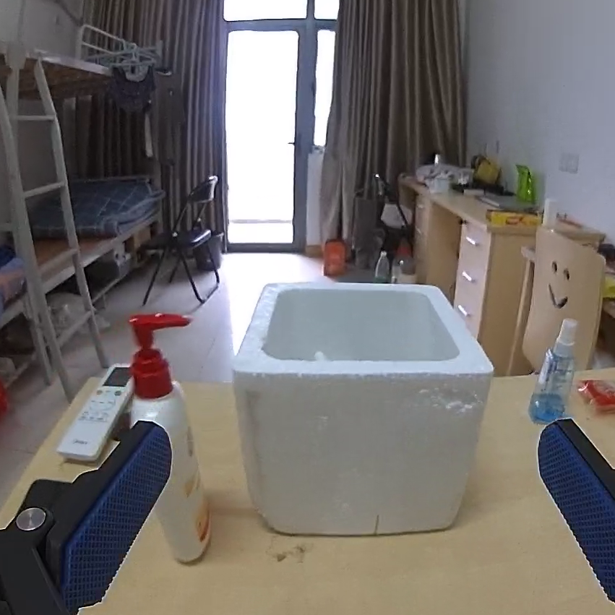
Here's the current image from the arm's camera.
- Which is farther away in this picture, the blue spray bottle near x=554, y=376 or the white foam box near x=361, y=413?
- In this photo, of the blue spray bottle near x=554, y=376 and the white foam box near x=361, y=413, the more distant one is the blue spray bottle.
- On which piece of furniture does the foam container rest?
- The foam container rests on the wooden table in the foreground.
- Tell me the width of the white foam box near x=361, y=413 in the real world. [millimetres]
- The white foam box near x=361, y=413 has a width of 171 mm.
- Tell which is farther away: the item near x=152, y=376 or the white remote near x=97, y=413.
- When the item near x=152, y=376 and the white remote near x=97, y=413 are compared by camera distance, the farther is the white remote.
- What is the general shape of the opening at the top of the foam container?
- Rectangular with rounded corners
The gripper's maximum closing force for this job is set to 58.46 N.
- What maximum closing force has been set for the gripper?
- The maximum closing force has been set to 58.46 N.
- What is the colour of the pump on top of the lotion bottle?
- Bright red
